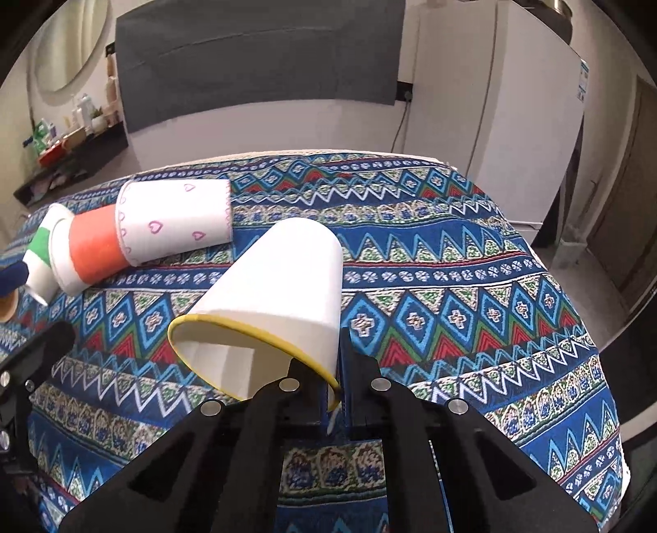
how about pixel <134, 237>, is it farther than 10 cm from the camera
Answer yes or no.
yes
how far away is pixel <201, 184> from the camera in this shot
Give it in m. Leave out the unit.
0.167
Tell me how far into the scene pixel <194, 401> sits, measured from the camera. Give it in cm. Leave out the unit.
11.4
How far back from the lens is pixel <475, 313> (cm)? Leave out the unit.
16.5
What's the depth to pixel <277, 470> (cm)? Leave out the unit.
4.9
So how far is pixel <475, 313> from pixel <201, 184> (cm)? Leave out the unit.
23.0
